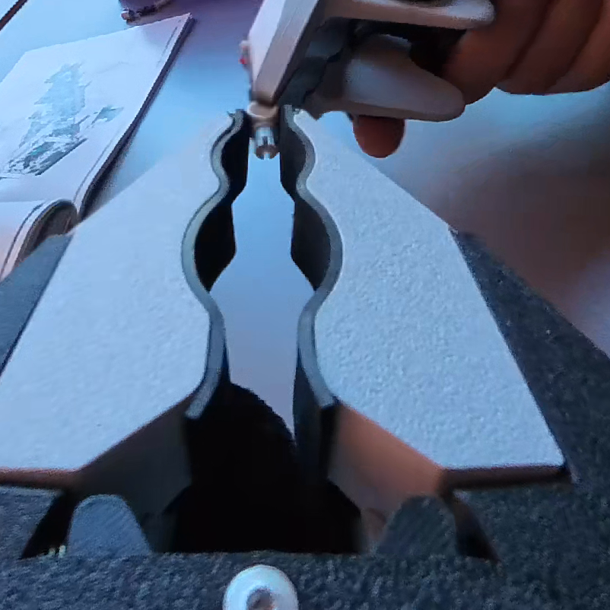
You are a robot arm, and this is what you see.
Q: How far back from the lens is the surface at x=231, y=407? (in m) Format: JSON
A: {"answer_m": 0.236}
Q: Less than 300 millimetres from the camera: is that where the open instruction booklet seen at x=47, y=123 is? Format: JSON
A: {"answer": false}
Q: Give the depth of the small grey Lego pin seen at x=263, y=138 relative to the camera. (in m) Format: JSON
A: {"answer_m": 0.140}
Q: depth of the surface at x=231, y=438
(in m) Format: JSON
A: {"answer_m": 0.229}
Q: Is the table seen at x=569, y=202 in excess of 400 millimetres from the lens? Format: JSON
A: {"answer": false}
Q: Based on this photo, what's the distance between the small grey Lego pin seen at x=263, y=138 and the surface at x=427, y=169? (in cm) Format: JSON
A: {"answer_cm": 14.9}
